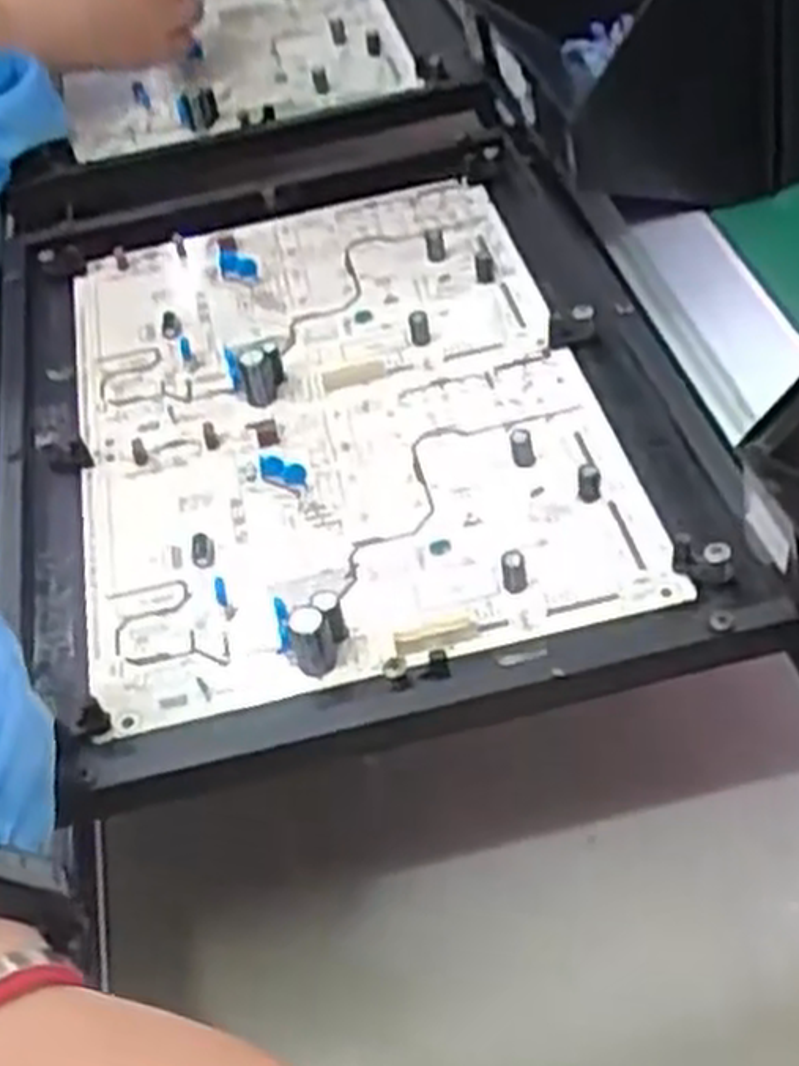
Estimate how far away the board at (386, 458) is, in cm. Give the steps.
Edge pixels: (85, 641), (660, 516)
Physical size ~ 23.3 cm
Size in the image = sqrt((660 - 85)**2 + (641 - 516)**2) = 588 px
Focal length ~ 1220 px
Depth = focal length * physical size / size in the image = 1220 * 23.3 / 588 = 48.3 cm
